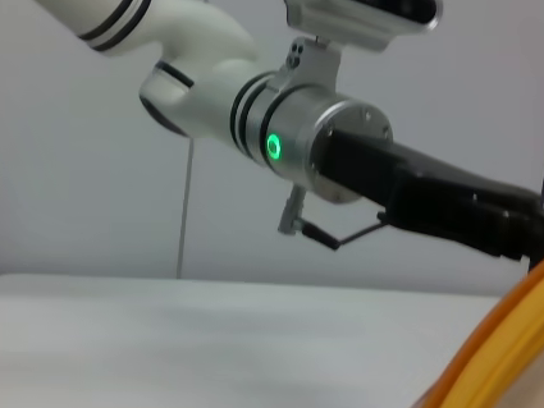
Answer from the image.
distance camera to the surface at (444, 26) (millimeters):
890
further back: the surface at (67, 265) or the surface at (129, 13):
surface at (67, 265)
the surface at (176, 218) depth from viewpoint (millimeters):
854
